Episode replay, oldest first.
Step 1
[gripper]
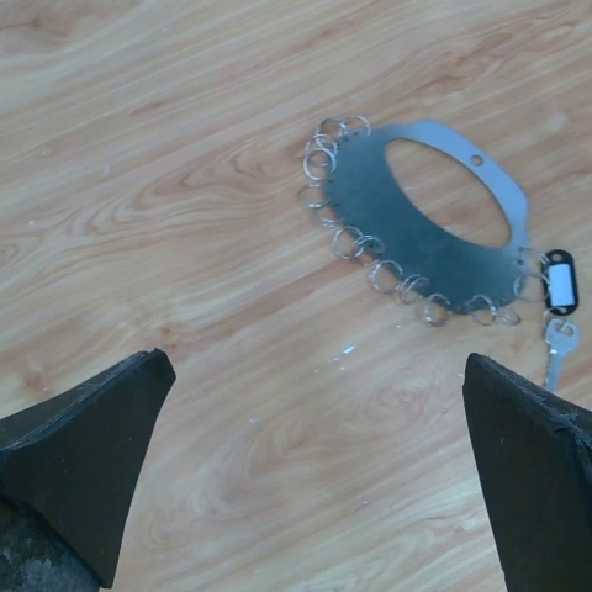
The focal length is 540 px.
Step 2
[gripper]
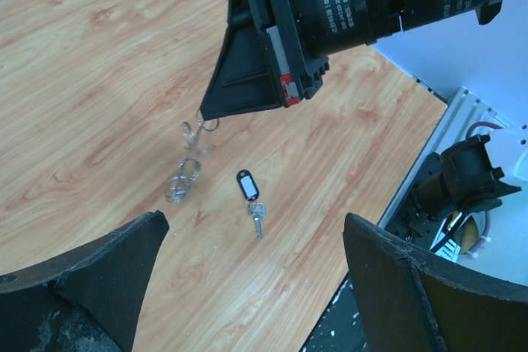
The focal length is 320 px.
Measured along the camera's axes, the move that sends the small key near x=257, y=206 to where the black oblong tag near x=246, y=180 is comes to 16 millimetres left, 36 millimetres up and 6 millimetres forward.
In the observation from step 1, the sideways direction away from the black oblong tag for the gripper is left.
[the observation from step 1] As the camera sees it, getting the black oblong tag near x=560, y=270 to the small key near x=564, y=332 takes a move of 2 millimetres right, 43 millimetres down and 2 millimetres back.
